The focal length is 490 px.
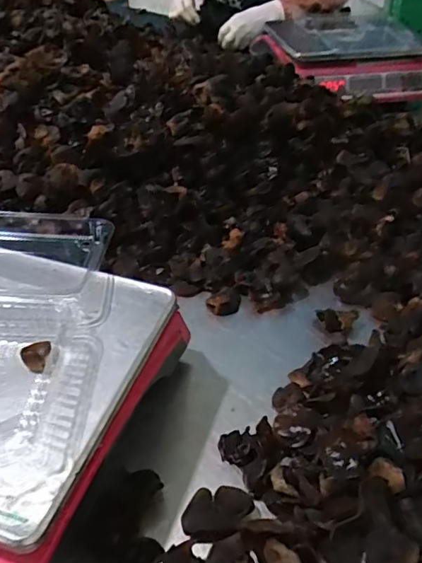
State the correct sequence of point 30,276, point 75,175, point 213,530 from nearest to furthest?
point 213,530
point 30,276
point 75,175

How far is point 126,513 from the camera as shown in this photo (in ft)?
1.215

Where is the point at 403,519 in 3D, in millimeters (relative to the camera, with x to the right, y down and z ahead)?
(142, 176, 362)

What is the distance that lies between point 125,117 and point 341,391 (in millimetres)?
429

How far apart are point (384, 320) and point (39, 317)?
36.1cm

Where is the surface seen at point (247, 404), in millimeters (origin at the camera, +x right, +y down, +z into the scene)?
(34, 115, 464)

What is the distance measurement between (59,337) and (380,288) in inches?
14.38

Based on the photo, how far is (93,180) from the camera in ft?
2.015

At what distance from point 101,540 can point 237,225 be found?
381 millimetres

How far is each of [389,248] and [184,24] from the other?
98.3 cm

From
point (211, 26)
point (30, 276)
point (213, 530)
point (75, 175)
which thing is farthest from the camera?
point (211, 26)

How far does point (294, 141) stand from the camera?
2.185ft

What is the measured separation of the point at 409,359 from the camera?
48.8cm

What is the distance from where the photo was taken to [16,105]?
0.647m

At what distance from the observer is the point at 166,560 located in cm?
34.9

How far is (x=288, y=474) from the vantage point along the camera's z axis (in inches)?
15.33

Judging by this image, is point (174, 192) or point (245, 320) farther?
point (174, 192)

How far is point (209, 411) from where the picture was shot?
1.513 feet

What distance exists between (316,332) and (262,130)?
307 millimetres

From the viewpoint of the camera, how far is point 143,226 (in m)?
0.601

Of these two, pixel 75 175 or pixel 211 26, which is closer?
pixel 75 175

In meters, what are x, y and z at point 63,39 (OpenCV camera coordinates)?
(-0.205, -0.338, 0.695)

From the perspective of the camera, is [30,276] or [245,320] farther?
[245,320]
